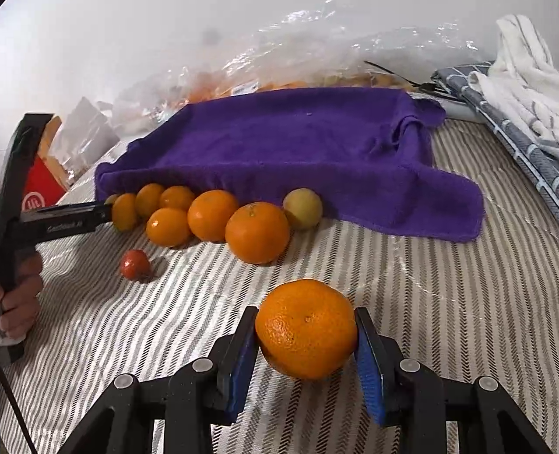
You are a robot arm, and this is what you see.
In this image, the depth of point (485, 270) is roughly 0.128 m.
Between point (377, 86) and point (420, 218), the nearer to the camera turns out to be point (420, 218).
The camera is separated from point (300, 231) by 0.185 m.
